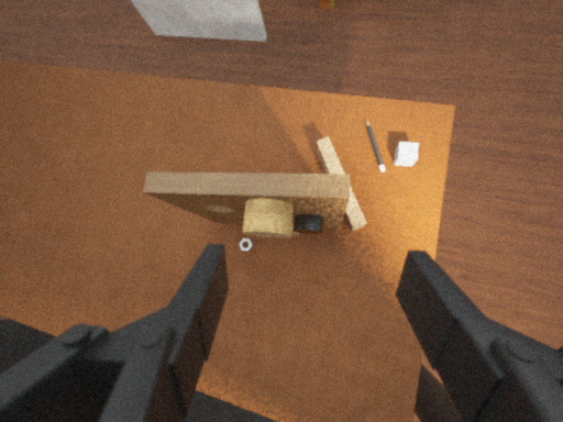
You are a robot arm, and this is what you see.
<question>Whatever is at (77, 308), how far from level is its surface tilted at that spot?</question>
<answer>0°</answer>
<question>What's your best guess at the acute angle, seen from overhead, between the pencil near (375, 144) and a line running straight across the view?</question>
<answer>78°</answer>
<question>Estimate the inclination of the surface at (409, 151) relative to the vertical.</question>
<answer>90°</answer>
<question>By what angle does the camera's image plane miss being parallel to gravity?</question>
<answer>74°</answer>
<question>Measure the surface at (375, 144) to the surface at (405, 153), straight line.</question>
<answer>5.2 centimeters</answer>
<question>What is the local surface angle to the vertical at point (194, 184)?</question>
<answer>90°</answer>
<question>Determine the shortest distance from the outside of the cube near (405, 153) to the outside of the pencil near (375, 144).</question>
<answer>1.7 centimeters</answer>
